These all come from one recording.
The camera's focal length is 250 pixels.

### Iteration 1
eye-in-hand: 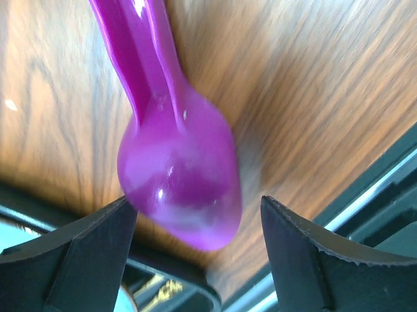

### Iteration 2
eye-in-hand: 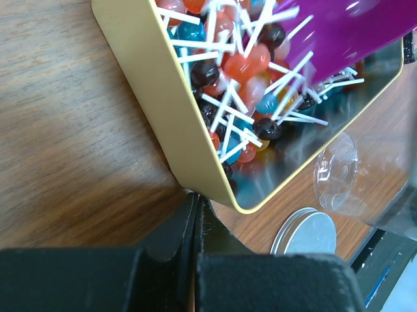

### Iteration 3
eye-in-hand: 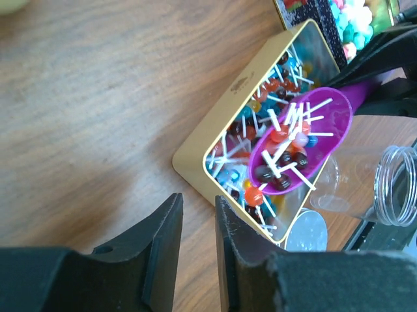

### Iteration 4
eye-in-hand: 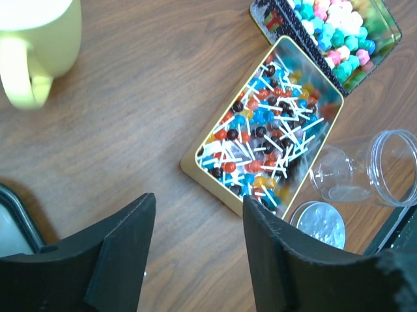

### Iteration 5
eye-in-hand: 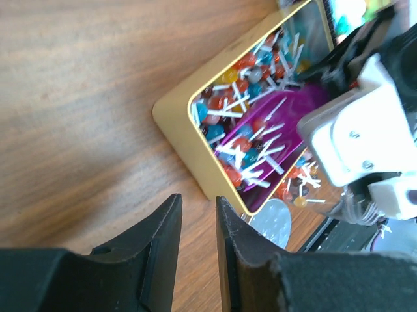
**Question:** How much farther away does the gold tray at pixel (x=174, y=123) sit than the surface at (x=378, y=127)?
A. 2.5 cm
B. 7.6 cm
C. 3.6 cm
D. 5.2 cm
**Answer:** D

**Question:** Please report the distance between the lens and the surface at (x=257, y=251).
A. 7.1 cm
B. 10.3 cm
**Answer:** A

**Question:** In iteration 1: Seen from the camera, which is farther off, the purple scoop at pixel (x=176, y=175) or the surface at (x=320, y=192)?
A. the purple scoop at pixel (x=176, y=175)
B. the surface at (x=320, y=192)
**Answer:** B

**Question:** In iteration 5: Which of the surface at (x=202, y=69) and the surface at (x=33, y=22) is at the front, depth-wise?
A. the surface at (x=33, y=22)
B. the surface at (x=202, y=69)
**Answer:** A

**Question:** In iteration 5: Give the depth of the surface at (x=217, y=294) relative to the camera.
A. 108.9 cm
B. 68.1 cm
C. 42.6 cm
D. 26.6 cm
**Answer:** D

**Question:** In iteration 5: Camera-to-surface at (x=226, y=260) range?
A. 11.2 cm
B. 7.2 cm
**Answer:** B

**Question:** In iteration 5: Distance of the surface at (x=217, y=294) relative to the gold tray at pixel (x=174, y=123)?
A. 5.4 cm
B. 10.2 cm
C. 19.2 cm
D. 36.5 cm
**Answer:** C

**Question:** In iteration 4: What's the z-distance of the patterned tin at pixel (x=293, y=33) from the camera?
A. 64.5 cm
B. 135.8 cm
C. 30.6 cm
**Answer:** C

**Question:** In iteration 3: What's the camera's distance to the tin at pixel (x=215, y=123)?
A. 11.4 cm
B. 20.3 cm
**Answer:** B

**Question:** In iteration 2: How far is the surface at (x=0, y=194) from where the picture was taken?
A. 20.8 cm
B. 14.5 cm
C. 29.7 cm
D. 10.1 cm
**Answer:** D

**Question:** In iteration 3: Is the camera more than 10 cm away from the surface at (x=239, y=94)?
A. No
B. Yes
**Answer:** B

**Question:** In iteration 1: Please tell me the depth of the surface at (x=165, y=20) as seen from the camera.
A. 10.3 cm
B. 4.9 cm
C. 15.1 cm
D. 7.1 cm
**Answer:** A

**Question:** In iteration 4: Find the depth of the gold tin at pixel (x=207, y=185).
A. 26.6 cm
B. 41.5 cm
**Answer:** A

